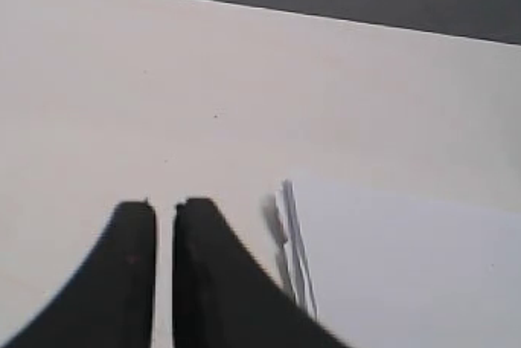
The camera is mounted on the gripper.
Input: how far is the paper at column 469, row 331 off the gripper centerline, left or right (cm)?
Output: 16 to the right
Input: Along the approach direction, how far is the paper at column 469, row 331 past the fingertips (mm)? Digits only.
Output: 217
